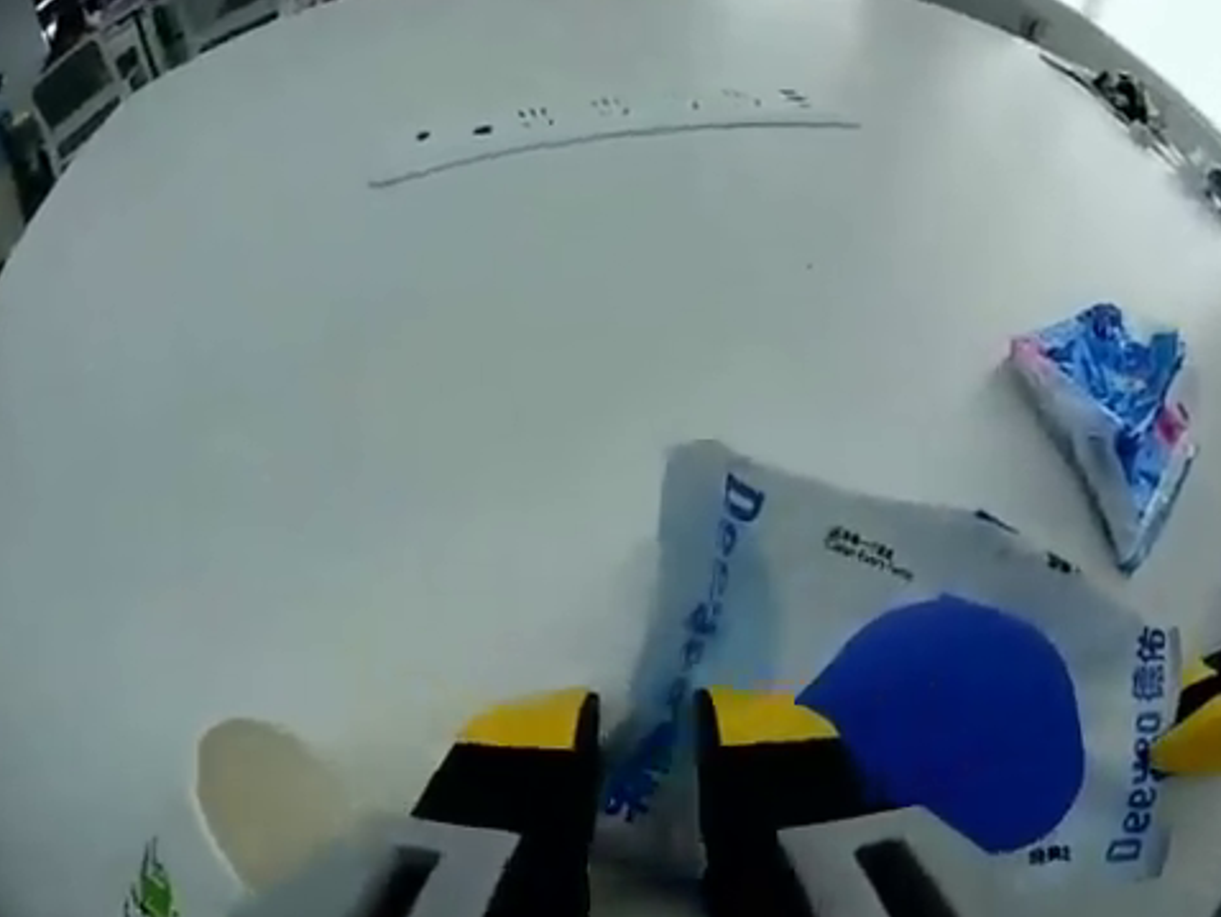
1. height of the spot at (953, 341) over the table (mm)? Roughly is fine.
It's 0 millimeters up.
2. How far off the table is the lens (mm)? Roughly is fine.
It's 140 millimeters up.
